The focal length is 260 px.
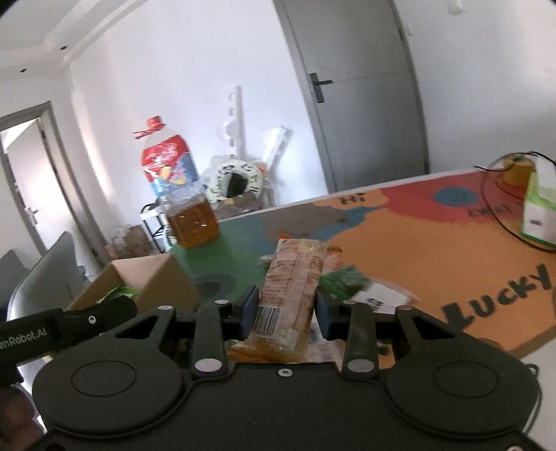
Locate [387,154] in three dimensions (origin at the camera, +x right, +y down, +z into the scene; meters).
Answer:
(0.786, -0.578, 1.824)

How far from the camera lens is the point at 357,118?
1.724m

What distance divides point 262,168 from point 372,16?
1.433 m

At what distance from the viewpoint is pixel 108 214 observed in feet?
7.858

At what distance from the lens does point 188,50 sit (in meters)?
1.551

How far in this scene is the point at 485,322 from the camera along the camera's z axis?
19.5 cm

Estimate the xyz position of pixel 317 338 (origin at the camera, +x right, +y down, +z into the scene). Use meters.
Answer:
(0.030, 0.101, 0.225)

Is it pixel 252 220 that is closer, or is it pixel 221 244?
pixel 221 244

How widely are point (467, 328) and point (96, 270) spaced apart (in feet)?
10.673

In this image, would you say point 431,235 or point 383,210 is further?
point 383,210

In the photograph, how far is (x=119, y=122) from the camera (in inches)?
73.83

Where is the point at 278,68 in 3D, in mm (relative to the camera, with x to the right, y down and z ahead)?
(-52, -1155, 1604)

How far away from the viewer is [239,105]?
1.747 meters

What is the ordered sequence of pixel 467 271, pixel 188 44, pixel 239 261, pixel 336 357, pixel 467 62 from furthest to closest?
pixel 188 44
pixel 467 62
pixel 239 261
pixel 467 271
pixel 336 357

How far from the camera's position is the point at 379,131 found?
1749mm

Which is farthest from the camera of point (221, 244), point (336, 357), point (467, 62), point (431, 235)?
point (467, 62)

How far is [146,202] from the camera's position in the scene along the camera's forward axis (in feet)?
7.408

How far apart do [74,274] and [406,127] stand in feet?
6.831

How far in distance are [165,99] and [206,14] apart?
2.563ft

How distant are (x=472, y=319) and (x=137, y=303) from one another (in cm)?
35.2

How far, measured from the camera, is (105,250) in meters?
2.369

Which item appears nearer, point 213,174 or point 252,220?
point 252,220

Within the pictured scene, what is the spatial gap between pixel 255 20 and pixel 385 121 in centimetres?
123.5
